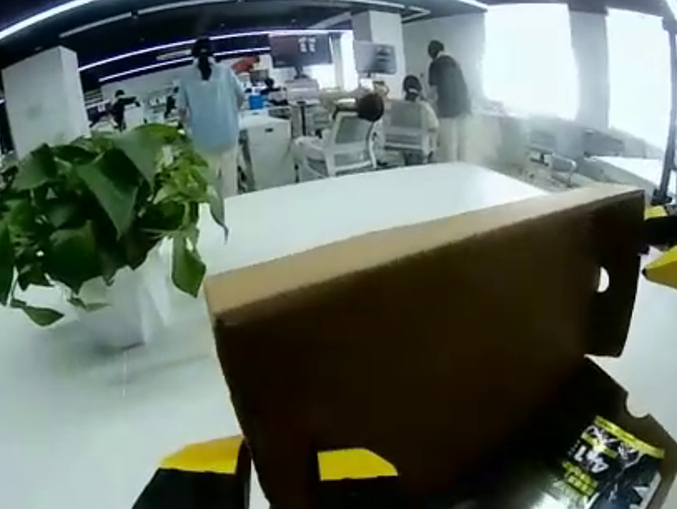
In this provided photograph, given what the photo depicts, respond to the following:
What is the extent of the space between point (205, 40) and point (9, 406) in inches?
103.22

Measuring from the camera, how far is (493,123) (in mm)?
4141

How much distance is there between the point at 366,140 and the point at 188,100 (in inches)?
54.37

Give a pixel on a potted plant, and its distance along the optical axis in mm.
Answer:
(90,218), 288 mm

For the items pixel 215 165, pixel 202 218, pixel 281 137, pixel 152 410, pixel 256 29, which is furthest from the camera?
pixel 256 29

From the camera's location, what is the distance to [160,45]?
15.568ft

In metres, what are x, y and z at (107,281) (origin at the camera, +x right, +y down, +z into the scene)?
(-0.261, 0.028, 0.336)

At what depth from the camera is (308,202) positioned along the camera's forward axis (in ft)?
2.921

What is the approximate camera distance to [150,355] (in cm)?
40.1

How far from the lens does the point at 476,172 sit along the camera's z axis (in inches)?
45.02

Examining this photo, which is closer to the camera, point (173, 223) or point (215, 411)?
point (215, 411)

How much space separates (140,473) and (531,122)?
488.0cm

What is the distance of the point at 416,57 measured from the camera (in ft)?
17.416

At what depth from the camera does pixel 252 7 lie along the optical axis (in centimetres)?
445.0

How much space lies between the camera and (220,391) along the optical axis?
0.355m

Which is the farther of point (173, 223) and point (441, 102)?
point (441, 102)

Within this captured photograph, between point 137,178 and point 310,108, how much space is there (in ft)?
10.387

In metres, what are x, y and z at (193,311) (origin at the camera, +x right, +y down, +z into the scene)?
(-0.215, 0.086, 0.488)
